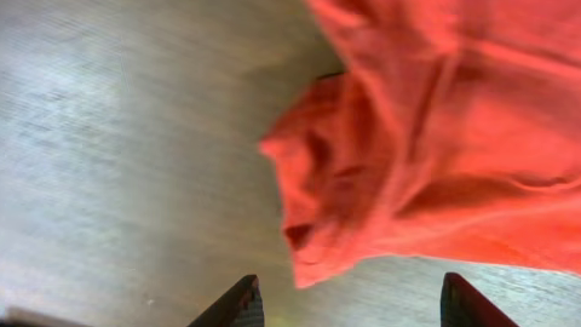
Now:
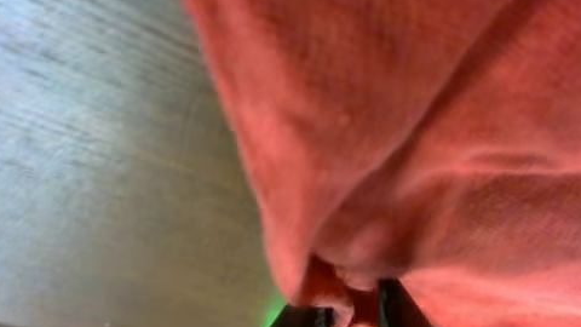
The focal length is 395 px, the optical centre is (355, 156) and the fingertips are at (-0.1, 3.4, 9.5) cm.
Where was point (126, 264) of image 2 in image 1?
[162, 219]
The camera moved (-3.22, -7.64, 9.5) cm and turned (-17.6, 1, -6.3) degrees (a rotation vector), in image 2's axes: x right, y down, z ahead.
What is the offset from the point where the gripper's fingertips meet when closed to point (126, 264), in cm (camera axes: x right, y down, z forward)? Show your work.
Match in image 1: (162, 219)
Lens distortion: small
With the camera's turn undone = (162, 219) rotated by (17.6, -1, 6.3) degrees = (153, 75)
Parallax in y = 75 - 264 = -189 px
Pixels from centre = 75 - 156 = -81 px
Depth = (focal length × move down - pixels from centre × move ahead) / parallax = (395 × (-7.64) - (-81) × 9.5) / (-189) = (-3017.8 - (-769.5)) / (-189) = -2248.3 / (-189) = 11.9 cm
Right of the camera = (x - centre x) × depth / focal length = (126 - 355) × 11.9 / 395 = -6.9 cm
Down from the camera = (y - centre y) × depth / focal length = (264 - 156) × 11.9 / 395 = 3.3 cm
Offset = (right, down, depth) - fingertips = (-6.9, 3.3, 11.9) - (-0.1, 3.4, 9.5) = (-6.8, -0.1, 2.4) cm
If I closed now, would that point be between the fingertips? no
